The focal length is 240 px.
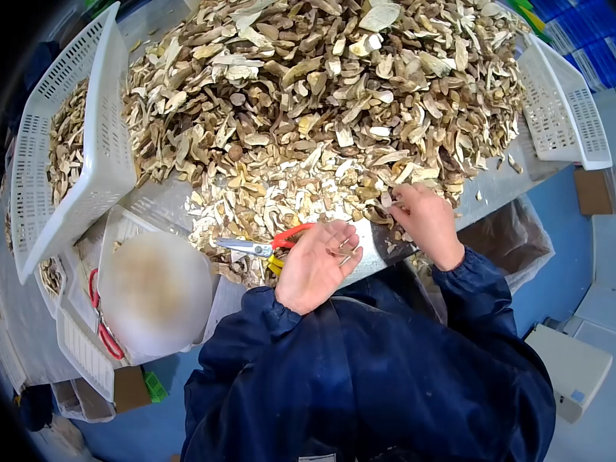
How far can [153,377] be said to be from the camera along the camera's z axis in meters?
1.155

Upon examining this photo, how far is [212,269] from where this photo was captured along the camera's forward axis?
384 millimetres

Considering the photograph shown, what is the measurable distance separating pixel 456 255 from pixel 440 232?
1.66 inches

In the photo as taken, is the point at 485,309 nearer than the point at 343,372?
No

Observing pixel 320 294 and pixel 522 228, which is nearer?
pixel 320 294

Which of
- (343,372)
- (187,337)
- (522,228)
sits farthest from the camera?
(522,228)

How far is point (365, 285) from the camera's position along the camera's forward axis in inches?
16.91

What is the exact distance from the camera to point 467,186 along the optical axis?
0.413 metres

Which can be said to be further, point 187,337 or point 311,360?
point 187,337

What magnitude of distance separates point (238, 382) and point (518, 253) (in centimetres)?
91.6

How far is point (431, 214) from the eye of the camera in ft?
0.929

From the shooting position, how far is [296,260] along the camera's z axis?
0.294 metres

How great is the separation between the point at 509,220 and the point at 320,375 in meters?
0.828

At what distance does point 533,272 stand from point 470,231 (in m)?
0.450

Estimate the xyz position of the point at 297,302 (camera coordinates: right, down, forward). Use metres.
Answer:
(-0.014, 0.089, 0.288)

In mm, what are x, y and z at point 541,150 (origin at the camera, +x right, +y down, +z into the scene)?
(680, -263, 411)

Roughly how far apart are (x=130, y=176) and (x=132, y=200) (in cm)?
4.8

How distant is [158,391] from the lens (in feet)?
3.653

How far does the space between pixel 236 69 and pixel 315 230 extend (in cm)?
24.4

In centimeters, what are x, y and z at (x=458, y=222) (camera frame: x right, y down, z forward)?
(30.2, -2.0, 41.3)

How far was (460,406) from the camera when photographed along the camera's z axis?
0.431 feet

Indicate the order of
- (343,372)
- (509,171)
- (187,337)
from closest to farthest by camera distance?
(343,372), (187,337), (509,171)

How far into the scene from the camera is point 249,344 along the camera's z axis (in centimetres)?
29.8
